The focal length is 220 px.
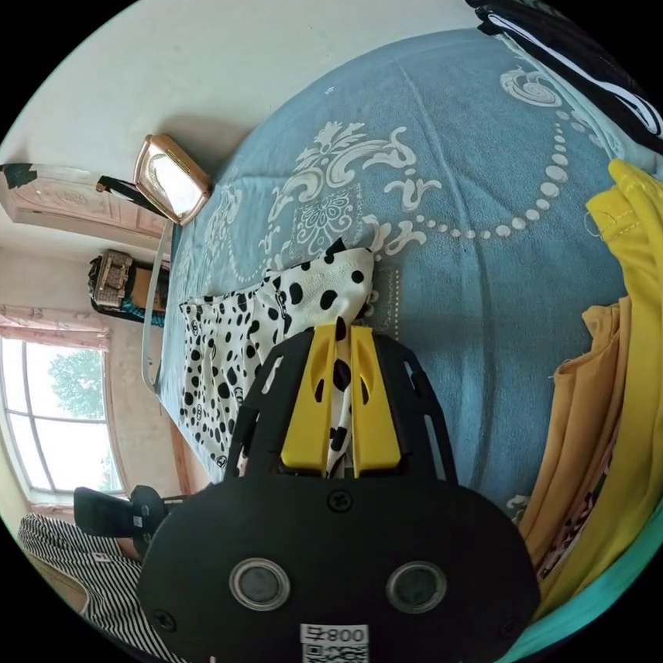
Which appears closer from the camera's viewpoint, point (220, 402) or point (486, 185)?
point (486, 185)

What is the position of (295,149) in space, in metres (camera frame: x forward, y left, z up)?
(0.348, 0.078, 0.371)

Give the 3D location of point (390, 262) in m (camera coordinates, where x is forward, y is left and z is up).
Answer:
(0.204, -0.058, 0.069)

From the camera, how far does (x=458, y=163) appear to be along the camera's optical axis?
159 mm

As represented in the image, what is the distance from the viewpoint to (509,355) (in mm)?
129

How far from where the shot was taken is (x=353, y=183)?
0.812 feet

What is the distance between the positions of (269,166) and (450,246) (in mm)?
456

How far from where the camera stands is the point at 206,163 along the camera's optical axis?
0.67 meters

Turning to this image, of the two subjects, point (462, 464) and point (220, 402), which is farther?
point (220, 402)

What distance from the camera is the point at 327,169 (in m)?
0.28

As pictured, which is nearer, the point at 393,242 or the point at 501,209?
the point at 501,209

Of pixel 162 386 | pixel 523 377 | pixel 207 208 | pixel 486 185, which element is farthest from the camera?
pixel 162 386

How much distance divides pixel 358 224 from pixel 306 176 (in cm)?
17.4

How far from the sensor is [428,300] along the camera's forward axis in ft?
0.58

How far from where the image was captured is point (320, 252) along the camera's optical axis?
0.895ft

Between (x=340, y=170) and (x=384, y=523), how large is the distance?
36.1cm

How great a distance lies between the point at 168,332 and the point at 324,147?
1.02m

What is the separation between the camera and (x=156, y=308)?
2137 mm

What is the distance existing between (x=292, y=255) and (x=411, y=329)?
21.3cm

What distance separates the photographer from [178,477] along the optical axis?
275.4 centimetres

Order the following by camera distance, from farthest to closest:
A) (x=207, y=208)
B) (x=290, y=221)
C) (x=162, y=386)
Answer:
(x=162, y=386) → (x=207, y=208) → (x=290, y=221)

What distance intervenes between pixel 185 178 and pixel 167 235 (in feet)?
1.41

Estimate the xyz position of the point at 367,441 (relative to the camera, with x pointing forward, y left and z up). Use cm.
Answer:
(6.4, -1.1, -3.6)
